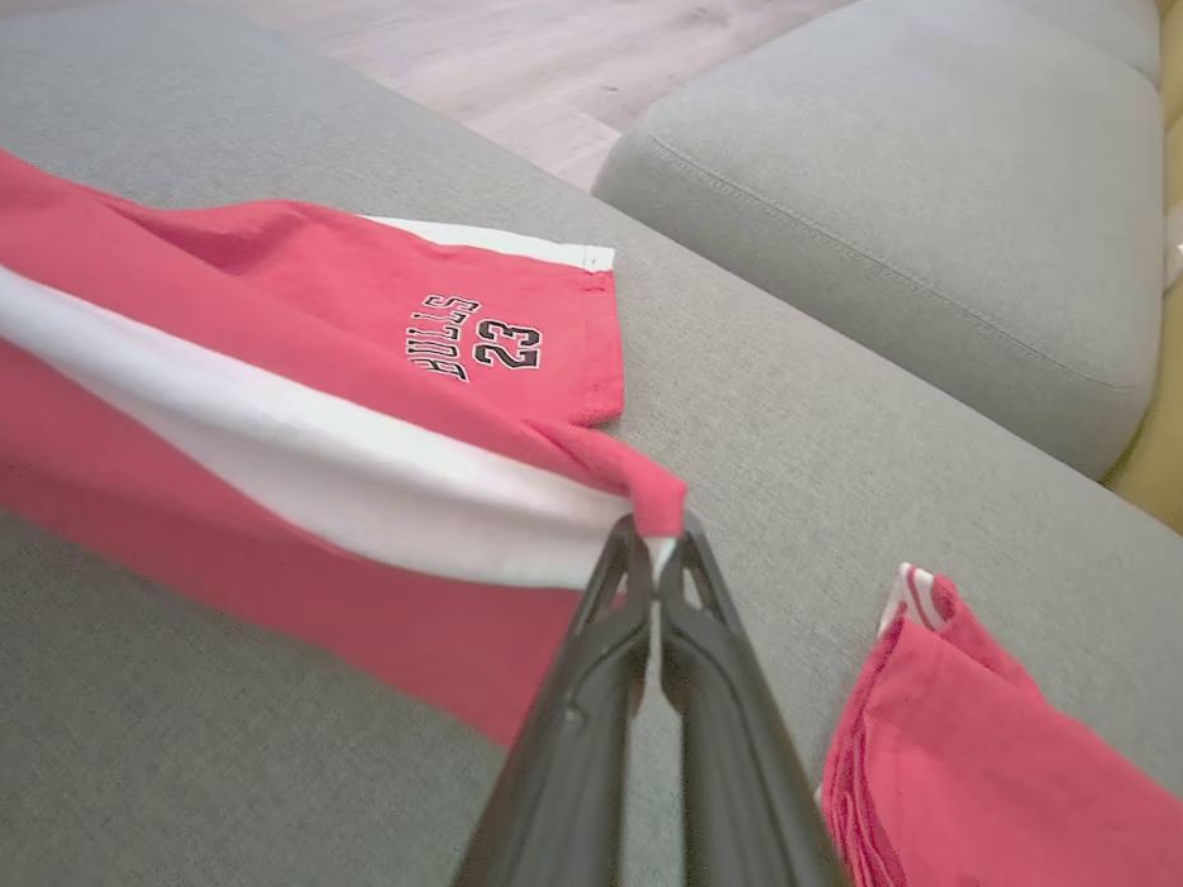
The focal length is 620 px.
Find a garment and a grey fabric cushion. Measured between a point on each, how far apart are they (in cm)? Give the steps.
Garment: pixel (270, 391), depth ~ 11.0 cm
Grey fabric cushion: pixel (905, 163), depth ~ 59.4 cm
Offset in the image plane ~ 42.6 cm
Depth offset = 59.4 - 11.0 = 48.4 cm
Total distance = sqrt(offset in the image plane**2 + depth offset**2) = sqrt(42.6**2 + 48.4**2) = 64.5 cm
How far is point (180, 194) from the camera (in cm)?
33.0
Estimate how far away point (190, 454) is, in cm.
11.4
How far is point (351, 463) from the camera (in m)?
0.108
